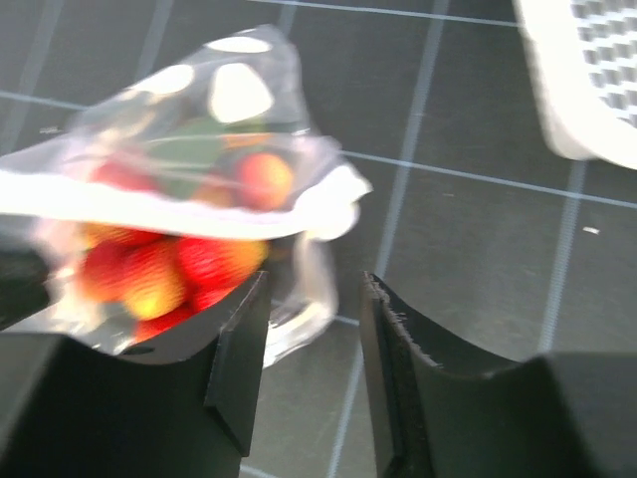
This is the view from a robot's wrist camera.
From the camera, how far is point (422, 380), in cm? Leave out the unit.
6.7
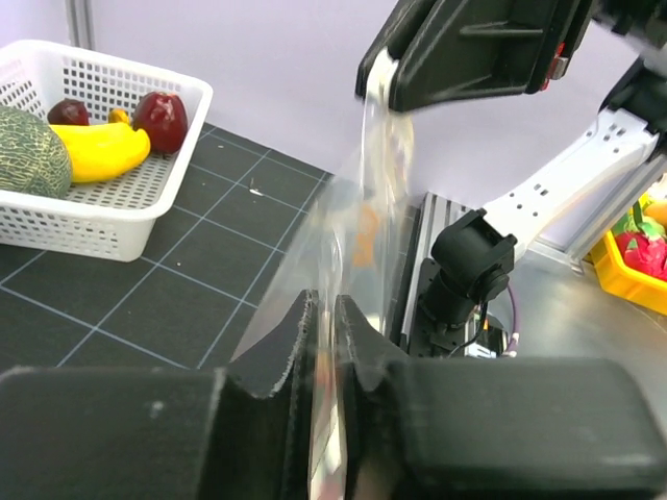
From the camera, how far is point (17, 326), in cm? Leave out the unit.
37.4
